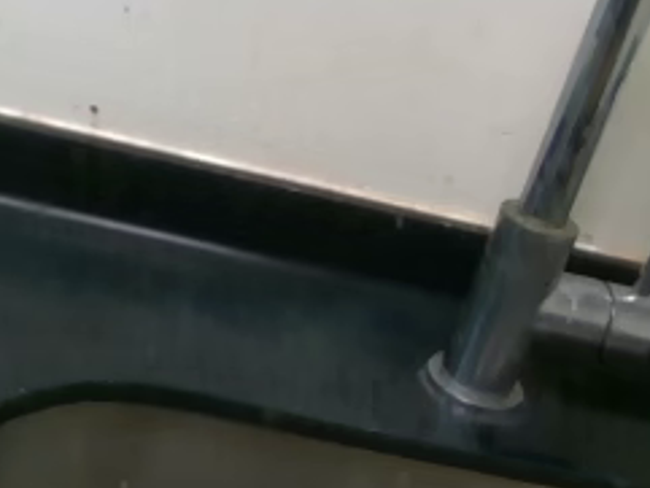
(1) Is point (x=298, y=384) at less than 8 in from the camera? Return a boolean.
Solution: false
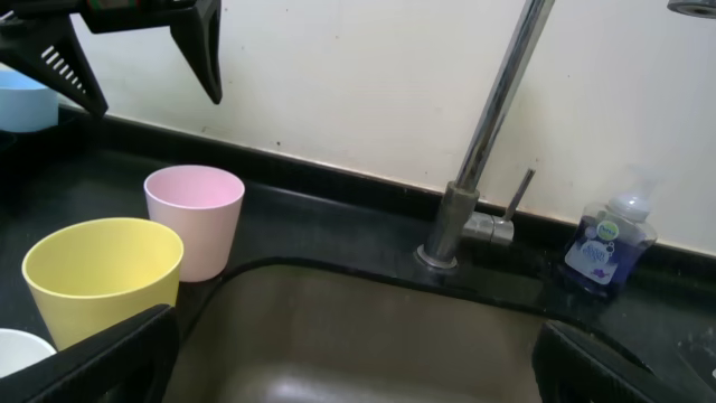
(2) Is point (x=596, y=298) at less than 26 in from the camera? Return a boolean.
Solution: true
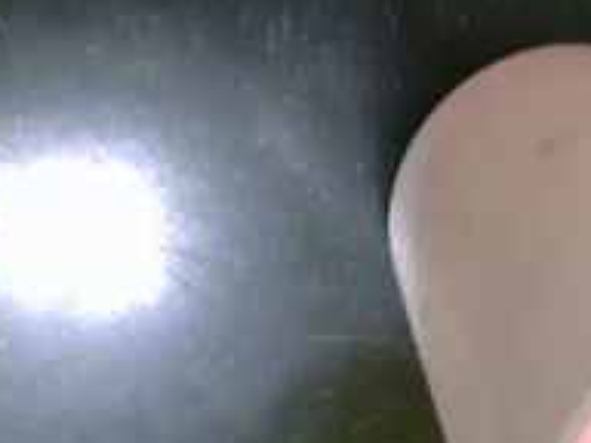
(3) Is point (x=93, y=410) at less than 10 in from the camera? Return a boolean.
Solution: true
